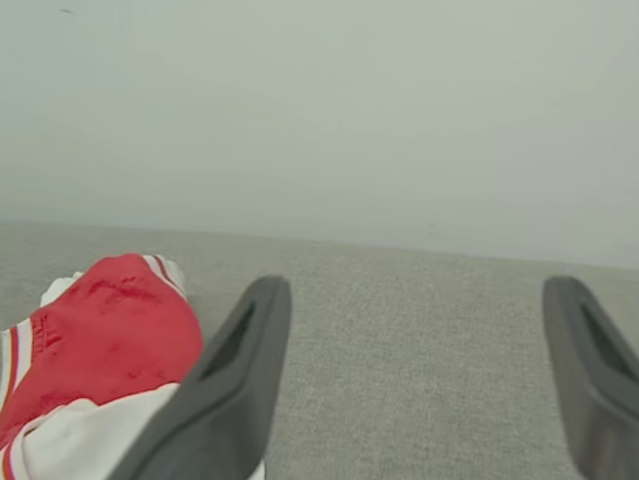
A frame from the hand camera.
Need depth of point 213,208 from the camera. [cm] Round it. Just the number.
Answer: 73
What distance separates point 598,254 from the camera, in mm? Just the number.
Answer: 615
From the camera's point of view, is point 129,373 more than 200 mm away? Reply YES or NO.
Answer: YES.
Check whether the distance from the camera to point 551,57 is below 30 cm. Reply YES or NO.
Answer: NO.
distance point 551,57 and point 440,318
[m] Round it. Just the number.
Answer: 0.30
